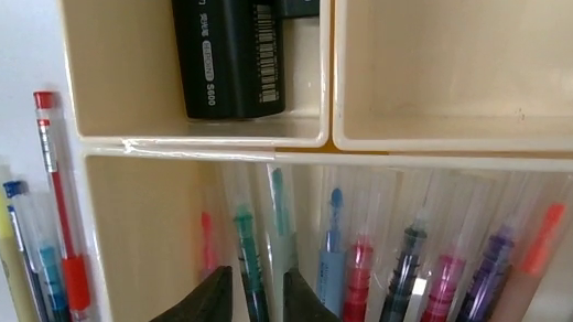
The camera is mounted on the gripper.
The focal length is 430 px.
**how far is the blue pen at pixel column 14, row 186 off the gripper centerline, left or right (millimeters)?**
Roughly 129 millimeters to the left for the blue pen at pixel column 14, row 186.

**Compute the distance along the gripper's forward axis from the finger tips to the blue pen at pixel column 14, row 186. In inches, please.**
I'd say 3.0 inches.

